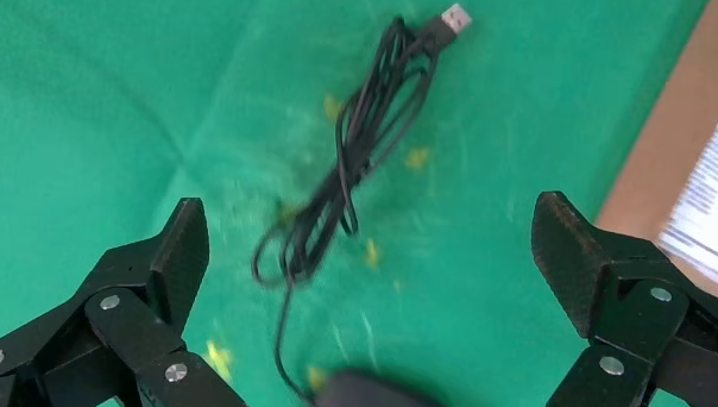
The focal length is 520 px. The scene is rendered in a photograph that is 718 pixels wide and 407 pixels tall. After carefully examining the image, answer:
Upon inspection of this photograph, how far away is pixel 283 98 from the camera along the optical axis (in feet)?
0.90

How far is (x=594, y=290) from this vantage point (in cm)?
11.7

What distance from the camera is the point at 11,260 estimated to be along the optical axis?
0.820 feet

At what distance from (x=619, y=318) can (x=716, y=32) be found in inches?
12.95

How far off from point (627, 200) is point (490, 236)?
0.09 metres

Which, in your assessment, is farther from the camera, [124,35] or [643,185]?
[643,185]

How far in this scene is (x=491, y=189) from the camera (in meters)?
0.33

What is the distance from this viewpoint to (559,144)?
0.33 metres

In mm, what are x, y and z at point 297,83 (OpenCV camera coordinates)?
(-33, -64, 275)

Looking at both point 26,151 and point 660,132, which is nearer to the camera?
point 26,151

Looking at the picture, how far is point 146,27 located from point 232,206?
100 mm

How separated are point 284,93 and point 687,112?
26.1 cm

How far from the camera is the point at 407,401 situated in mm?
330

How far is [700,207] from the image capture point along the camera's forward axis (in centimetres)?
35.4

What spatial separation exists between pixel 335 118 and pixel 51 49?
0.14m

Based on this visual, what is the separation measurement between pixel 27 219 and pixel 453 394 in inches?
10.79

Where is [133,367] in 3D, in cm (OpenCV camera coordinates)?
(-3.6, 2.6, 8.2)

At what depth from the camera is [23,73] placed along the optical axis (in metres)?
0.23

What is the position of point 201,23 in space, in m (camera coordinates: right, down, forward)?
(-0.079, -0.091, 0.254)

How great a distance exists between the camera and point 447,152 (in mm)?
311
